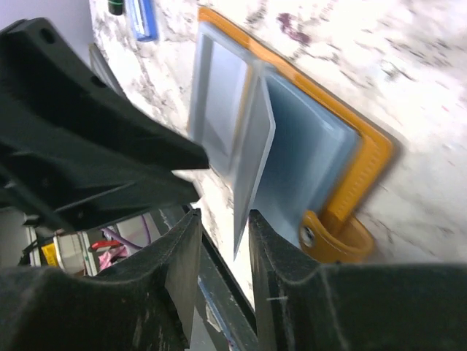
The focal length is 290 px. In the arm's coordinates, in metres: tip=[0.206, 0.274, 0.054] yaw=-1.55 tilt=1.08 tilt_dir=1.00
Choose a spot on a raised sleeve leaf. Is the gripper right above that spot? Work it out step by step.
Raised sleeve leaf: at (252, 168)
Going straight down, the gripper lands at: (272, 200)
Gap right in the picture: about 0.009 m (as if seen from straight overhead; perspective puts the point's pixel left of the landing spot)
Gap up in the picture: about 0.026 m
Picture right, in the arm's axes = (cos(yaw), sin(yaw)) = (cos(-1.55), sin(-1.55)) = (0.021, -1.000)
Picture up, in the arm's axes = (-sin(yaw), cos(yaw)) = (1.000, 0.021)
Move = gap right * picture right + gap up * picture up = 0.009 * (0.021, -1.000) + 0.026 * (1.000, 0.021) = (0.026, -0.008) m
Goal = tip + move = (0.206, 0.274) + (0.026, -0.008) = (0.232, 0.266) m
Distance to move = sqrt(0.026^2 + (-0.008)^2) = 0.027 m
Lined up (within 0.02 m)? 0.027 >= 0.02, so no
